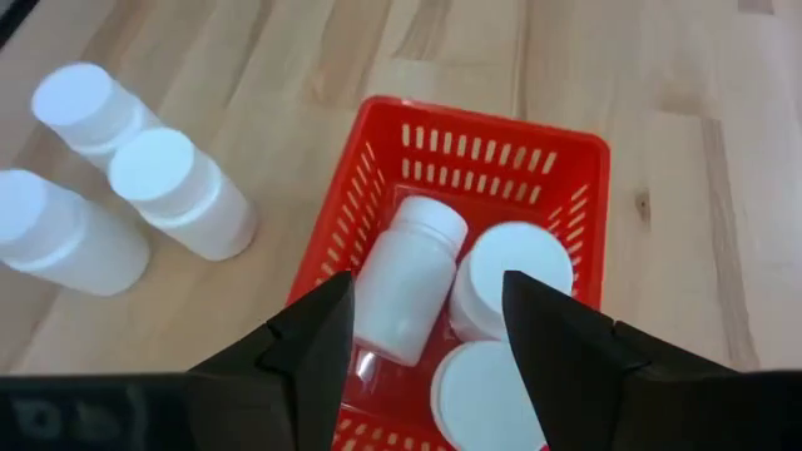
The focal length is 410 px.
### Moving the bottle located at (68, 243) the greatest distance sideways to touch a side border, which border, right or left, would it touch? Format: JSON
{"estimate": "right"}

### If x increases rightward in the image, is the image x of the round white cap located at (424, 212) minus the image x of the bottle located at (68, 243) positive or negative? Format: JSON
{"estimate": "positive"}

